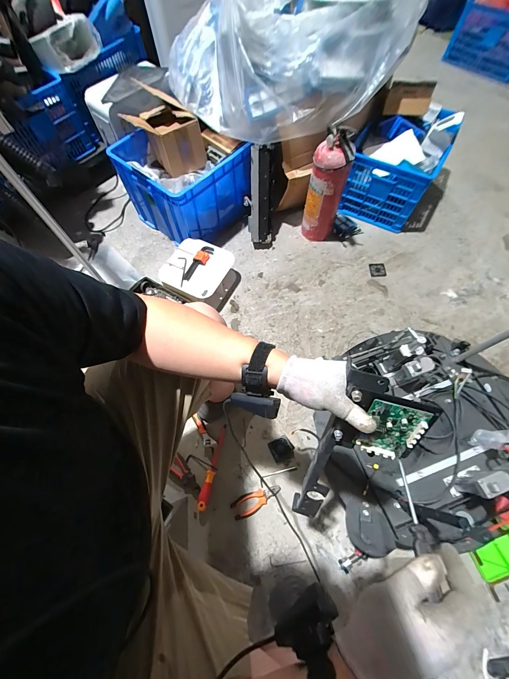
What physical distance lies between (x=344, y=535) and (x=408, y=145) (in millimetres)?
1440

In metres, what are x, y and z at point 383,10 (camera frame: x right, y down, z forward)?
(0.400, -1.023, 0.876)

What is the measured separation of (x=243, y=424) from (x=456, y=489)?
594 millimetres

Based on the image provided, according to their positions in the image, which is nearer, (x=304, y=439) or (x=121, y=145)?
(x=304, y=439)

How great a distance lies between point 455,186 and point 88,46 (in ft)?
5.62

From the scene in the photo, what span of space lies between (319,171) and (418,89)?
1.721 feet

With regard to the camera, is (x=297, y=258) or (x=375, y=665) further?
(x=297, y=258)

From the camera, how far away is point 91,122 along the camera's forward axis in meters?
1.22

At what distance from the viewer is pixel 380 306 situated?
3.581ft

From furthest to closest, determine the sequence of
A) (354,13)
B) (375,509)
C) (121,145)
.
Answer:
(121,145)
(354,13)
(375,509)

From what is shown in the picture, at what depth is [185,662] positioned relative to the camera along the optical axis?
1.038 feet

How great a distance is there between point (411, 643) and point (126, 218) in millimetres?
1549

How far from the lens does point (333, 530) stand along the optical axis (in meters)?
0.78

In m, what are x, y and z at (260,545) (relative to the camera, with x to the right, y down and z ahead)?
(0.016, 0.600, 0.759)

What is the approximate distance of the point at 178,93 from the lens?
3.490 ft

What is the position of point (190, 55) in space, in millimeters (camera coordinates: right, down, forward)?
(-230, -1006, 983)

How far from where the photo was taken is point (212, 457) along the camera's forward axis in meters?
0.85

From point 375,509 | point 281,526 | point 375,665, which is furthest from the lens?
point 281,526

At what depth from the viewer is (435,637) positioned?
228 millimetres

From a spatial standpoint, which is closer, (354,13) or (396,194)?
(354,13)

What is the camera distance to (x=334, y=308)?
3.563ft

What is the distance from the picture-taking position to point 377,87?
0.95 metres

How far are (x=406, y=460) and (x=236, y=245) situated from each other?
3.390 feet
